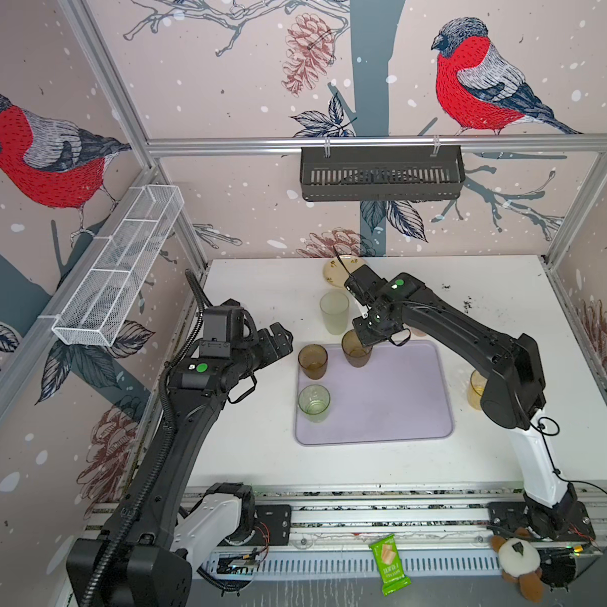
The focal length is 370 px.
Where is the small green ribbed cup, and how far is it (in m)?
(313, 399), 0.907 m
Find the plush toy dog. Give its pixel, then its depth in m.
(520, 560), 0.680 m
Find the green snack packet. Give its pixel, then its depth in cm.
(386, 553), 70.1 cm
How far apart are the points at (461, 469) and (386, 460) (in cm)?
16.8
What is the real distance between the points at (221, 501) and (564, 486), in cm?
58.8
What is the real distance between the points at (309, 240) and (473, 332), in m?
0.765
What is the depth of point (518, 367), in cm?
58.7
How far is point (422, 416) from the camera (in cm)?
88.3
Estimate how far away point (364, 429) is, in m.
0.872
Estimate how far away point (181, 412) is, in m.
0.483
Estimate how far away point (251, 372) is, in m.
0.659
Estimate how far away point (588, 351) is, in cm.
106.4
